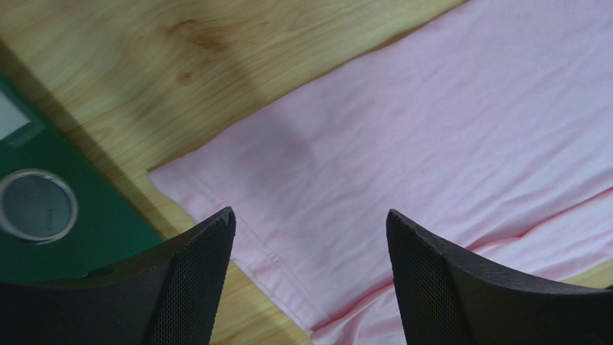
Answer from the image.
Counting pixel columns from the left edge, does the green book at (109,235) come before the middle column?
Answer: yes
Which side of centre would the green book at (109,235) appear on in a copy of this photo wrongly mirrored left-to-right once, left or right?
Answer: right
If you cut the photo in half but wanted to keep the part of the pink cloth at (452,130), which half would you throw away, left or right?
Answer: left
